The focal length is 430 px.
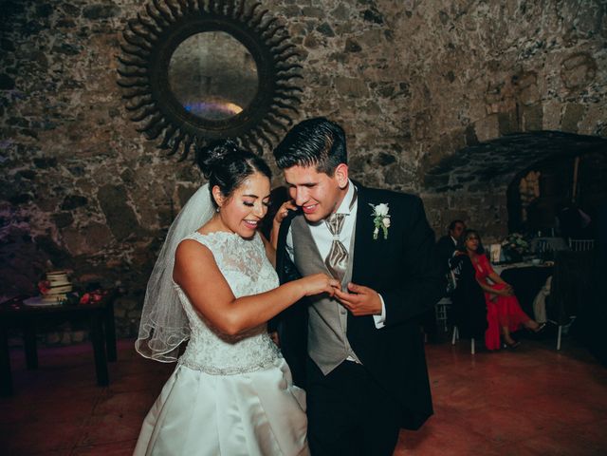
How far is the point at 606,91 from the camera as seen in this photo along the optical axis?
3422mm

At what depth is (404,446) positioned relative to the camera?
2.64m

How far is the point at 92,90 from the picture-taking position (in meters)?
4.75

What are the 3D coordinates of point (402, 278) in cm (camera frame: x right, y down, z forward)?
(40, 21, 176)

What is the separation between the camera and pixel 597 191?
24.0ft

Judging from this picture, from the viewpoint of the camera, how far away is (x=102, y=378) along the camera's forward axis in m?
3.70

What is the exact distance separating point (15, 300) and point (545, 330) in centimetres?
523

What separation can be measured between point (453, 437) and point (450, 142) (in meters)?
3.24

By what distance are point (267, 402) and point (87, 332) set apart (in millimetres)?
4010

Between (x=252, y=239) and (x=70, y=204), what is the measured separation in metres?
3.67

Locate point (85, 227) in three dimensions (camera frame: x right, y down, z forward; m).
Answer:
(-2.42, -0.01, 4.83)

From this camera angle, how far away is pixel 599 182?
23.8 feet

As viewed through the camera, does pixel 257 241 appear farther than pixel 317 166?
Yes

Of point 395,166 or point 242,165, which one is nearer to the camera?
point 242,165

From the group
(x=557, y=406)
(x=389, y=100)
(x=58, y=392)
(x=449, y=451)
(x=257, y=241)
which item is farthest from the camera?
(x=389, y=100)

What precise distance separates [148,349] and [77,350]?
3.20 m

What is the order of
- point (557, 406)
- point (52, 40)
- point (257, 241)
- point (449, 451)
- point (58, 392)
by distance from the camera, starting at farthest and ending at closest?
1. point (52, 40)
2. point (58, 392)
3. point (557, 406)
4. point (449, 451)
5. point (257, 241)

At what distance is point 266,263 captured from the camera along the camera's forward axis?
1.92 meters

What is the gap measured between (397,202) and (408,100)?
426 cm

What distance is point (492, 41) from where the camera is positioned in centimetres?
420

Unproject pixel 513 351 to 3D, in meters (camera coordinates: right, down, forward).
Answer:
(2.04, 1.20, 4.20)

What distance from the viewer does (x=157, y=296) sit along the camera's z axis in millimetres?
2084

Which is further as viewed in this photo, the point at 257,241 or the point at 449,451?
the point at 449,451
